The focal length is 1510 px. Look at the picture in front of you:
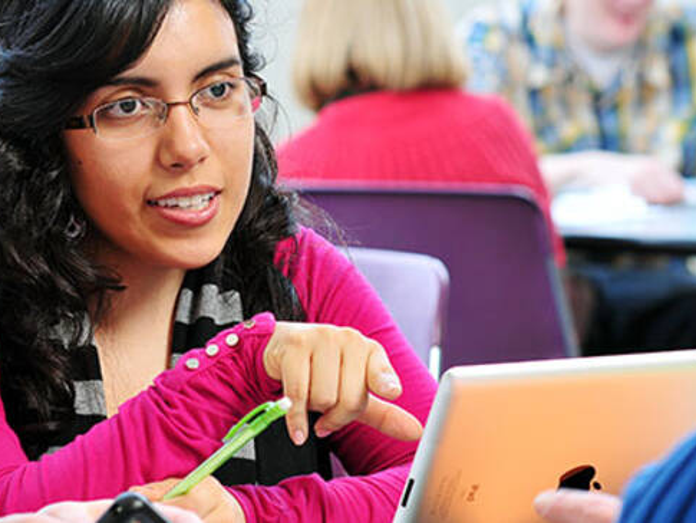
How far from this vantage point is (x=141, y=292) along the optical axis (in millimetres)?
1589

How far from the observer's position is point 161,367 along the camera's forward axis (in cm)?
156

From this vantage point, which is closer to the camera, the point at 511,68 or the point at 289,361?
the point at 289,361

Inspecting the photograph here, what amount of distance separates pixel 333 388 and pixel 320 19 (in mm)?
1867

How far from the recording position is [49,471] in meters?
1.32

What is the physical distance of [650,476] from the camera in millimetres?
979

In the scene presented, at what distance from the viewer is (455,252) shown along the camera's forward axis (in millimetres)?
2682

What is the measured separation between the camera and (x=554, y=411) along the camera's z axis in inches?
45.4

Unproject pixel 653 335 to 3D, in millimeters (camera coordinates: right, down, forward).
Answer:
(765, 185, 3782)

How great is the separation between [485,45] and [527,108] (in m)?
0.22

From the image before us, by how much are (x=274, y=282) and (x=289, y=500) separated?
1.16 feet

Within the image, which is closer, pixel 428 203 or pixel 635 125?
pixel 428 203

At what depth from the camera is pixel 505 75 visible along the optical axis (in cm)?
430

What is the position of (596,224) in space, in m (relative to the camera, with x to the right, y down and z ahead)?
(0.54, -0.08, 3.28)

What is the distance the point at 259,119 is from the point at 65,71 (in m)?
0.34

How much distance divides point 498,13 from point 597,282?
970 millimetres

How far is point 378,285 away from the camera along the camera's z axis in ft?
6.78

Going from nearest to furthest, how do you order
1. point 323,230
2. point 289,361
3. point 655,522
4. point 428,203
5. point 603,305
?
point 655,522
point 289,361
point 323,230
point 428,203
point 603,305

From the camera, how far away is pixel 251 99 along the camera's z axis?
156 centimetres

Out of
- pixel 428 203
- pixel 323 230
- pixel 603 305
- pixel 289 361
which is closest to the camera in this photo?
pixel 289 361

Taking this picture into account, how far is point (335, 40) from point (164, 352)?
1541 mm

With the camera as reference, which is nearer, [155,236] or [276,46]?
[155,236]

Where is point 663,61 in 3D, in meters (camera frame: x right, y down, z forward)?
(0.90, -0.57, 4.30)
